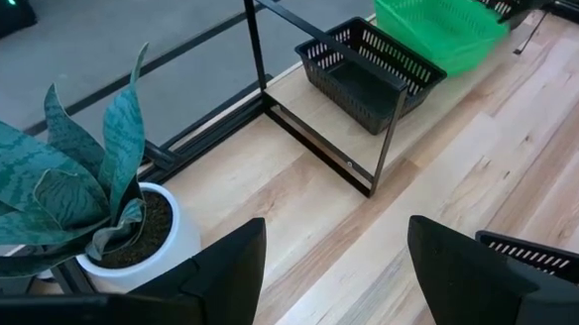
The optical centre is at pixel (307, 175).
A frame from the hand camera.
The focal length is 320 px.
Work out the vector from the gripper's fingertips to the potted plant, giving x, y, z in mm along the camera axes x right, y down, z forward.
[-176, 2, 114]
